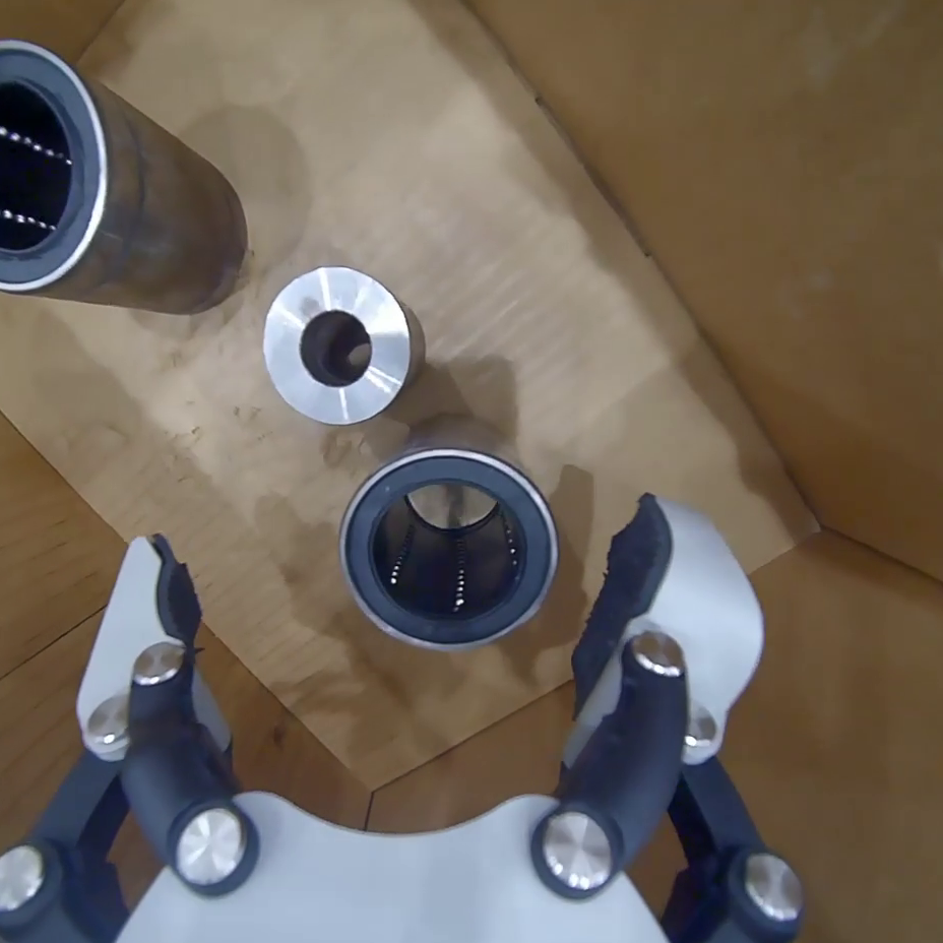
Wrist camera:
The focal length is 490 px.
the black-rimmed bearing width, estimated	2 inches
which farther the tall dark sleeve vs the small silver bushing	the small silver bushing
